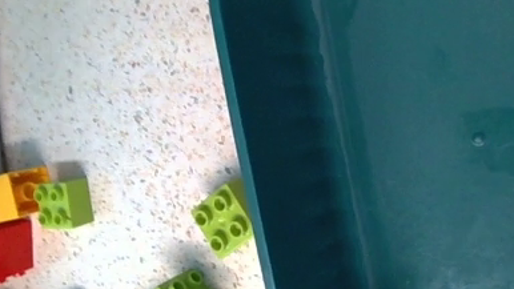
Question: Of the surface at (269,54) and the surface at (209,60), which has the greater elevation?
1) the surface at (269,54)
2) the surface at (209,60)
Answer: 1

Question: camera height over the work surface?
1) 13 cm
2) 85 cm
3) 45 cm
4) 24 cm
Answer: 4

